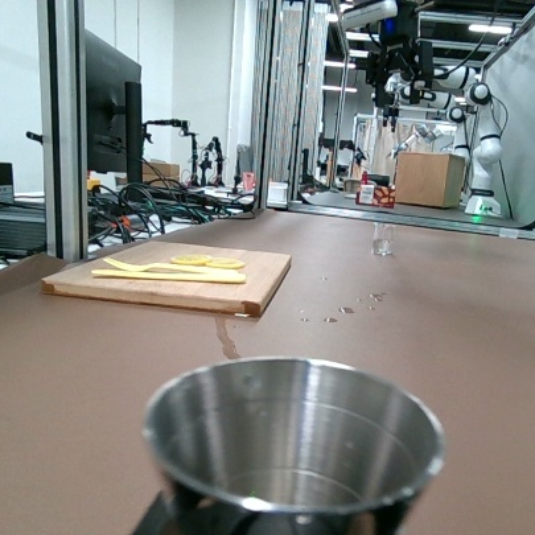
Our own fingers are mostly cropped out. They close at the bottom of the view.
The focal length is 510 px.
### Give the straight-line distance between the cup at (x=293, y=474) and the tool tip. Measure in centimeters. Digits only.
5.1

